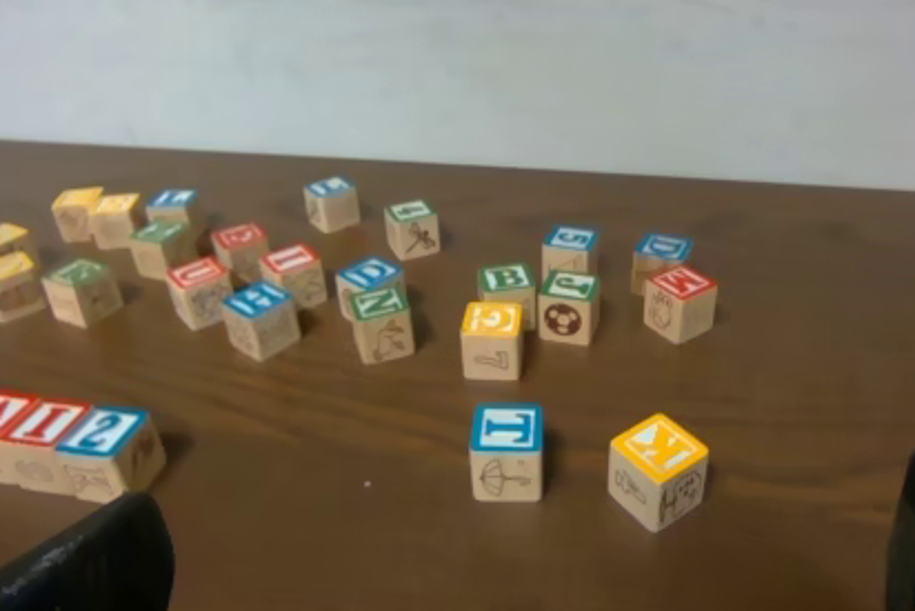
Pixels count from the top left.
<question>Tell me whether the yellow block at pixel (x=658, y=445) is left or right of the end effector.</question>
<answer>My answer: right.</answer>
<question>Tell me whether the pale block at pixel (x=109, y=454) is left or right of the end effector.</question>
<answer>My answer: left.</answer>
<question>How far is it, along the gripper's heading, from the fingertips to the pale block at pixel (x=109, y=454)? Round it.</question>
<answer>It's 0.17 m.</answer>
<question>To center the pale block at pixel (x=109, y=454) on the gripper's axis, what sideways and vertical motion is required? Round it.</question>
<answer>Shift 0.17 m to the left and 0.12 m down.</answer>
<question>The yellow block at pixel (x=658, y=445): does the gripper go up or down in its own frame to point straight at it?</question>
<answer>Move the gripper down.</answer>
